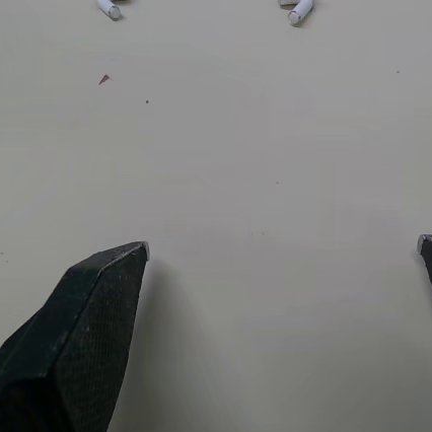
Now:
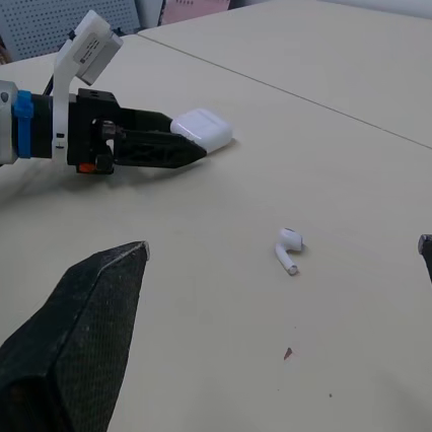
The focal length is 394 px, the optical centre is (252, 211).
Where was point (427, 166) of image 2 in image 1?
out of view
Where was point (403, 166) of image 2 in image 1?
out of view
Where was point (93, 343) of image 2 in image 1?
on the gripper
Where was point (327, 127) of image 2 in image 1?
out of view
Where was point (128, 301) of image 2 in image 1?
on the gripper
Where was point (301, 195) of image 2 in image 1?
out of view
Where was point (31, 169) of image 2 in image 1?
out of view
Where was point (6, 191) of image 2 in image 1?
out of view
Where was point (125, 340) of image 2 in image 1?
on the gripper
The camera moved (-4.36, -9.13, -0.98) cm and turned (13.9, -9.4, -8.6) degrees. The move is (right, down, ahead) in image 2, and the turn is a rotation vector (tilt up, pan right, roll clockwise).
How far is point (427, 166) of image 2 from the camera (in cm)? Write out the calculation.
Same point in image 1: out of view, so can't triangulate
Depth ≈ 32.2 cm
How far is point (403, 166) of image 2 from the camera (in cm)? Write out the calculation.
Same point in image 1: out of view, so can't triangulate
Depth ≈ 32.5 cm
